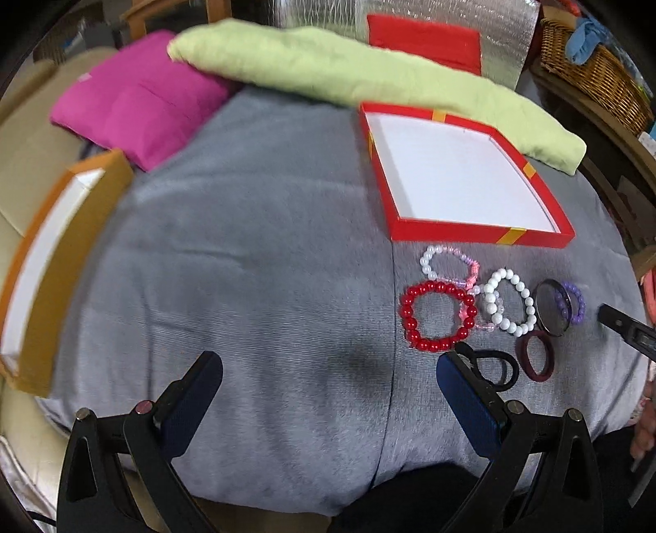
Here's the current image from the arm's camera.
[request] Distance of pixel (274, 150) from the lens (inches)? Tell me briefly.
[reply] About 11.2 inches from the camera.
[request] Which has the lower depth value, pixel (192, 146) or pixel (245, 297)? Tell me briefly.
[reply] That would be pixel (245, 297).
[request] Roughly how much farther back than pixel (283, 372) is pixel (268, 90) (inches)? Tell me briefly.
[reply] It's 7.7 inches farther away.
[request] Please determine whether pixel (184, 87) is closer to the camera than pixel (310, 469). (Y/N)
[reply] N
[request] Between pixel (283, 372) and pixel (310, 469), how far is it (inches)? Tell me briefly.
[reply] Close to 3.0 inches.
